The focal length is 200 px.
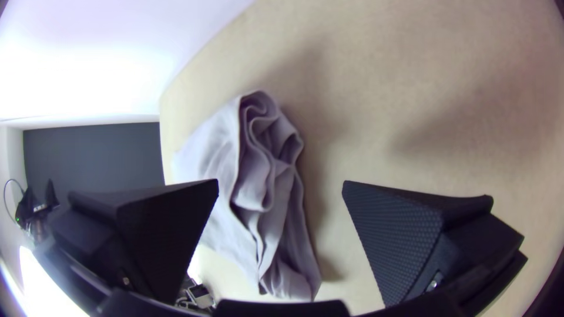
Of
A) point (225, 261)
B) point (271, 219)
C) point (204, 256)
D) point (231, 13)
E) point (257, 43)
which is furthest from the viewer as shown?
point (204, 256)

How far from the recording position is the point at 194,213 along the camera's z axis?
0.077m

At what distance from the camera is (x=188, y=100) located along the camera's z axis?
37.0cm

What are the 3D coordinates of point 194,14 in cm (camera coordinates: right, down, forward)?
(-13.1, -18.1, 24.8)

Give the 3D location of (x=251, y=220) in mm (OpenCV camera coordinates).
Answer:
(-22, 63, 137)

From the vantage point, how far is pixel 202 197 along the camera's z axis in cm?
8.6

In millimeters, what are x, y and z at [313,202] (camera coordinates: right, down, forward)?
(27, 58, 162)

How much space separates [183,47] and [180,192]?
0.370 metres

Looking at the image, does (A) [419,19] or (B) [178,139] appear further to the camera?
(B) [178,139]

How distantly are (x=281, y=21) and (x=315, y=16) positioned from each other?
1.66 inches

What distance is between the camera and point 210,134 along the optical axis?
0.512 ft

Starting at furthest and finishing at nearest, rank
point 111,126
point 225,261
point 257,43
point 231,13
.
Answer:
point 111,126, point 225,261, point 231,13, point 257,43

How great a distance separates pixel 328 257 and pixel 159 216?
15.0cm

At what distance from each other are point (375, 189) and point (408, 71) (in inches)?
3.06

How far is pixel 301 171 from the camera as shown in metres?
0.170

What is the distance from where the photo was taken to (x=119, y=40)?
0.244m

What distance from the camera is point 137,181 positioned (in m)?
1.276

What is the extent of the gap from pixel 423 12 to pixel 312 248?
208mm

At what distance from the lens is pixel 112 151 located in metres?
1.180

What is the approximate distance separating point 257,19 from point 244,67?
0.060 meters

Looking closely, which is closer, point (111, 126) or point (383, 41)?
point (383, 41)

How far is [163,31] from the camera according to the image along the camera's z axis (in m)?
0.268

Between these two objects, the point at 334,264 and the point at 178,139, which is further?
the point at 178,139
